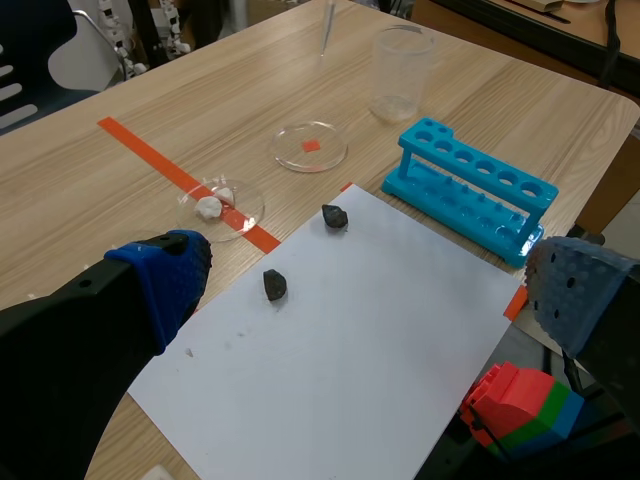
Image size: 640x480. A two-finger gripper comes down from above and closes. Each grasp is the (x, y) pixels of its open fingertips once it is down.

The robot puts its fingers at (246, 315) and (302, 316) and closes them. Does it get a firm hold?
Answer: No

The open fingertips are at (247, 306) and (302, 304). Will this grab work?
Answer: No

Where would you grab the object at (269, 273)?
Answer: [[253, 292], [297, 282]]

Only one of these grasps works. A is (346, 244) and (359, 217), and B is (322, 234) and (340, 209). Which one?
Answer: B

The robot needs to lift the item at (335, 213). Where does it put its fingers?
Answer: [[316, 236], [349, 207]]

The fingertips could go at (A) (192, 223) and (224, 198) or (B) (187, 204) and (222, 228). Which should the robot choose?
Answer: B

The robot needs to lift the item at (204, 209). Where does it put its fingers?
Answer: [[191, 197], [229, 227]]

